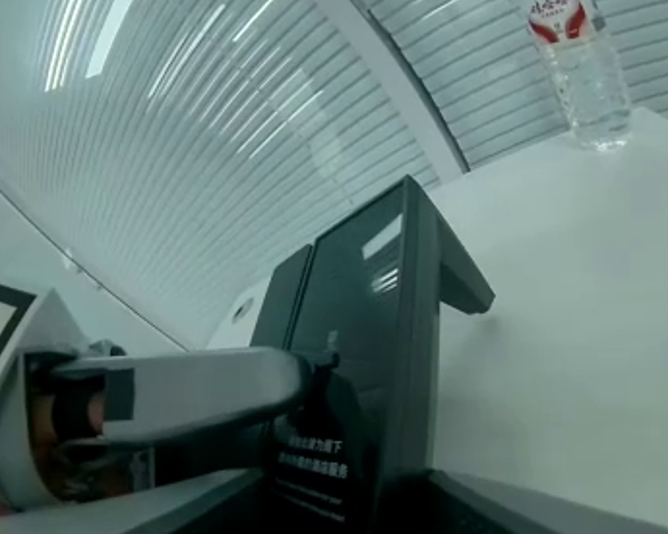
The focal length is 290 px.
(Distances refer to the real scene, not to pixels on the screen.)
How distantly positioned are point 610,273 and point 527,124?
27.4 centimetres

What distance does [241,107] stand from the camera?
1.459 ft

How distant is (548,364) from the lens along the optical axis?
14.4cm

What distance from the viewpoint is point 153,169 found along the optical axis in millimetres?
555

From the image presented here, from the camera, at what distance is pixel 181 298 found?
0.822 m

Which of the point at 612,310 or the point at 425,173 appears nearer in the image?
the point at 612,310

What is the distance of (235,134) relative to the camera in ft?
1.561

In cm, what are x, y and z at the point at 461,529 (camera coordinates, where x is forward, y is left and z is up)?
(6.1, -3.9, -7.8)

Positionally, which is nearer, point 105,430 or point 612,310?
point 105,430

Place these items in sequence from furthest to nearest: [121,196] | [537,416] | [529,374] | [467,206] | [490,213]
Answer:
[121,196] → [467,206] → [490,213] → [529,374] → [537,416]

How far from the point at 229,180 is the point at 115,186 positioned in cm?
32.1

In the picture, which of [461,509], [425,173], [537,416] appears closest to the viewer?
[461,509]

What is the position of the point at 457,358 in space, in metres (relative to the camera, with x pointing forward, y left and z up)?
(0.195, -0.091, -0.065)

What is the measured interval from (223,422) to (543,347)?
0.183 metres

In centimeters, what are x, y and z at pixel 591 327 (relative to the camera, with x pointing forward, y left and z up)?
(13.8, -15.6, -2.9)

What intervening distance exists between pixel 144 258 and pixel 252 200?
1.395 ft

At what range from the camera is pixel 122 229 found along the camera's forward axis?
69.0 cm

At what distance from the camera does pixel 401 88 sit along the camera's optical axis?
1.120 feet

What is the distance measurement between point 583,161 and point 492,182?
102mm

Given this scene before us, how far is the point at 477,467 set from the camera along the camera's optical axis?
0.129 meters

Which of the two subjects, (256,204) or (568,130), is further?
(256,204)

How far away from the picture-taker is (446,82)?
345 millimetres

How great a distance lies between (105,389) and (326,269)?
0.106 metres
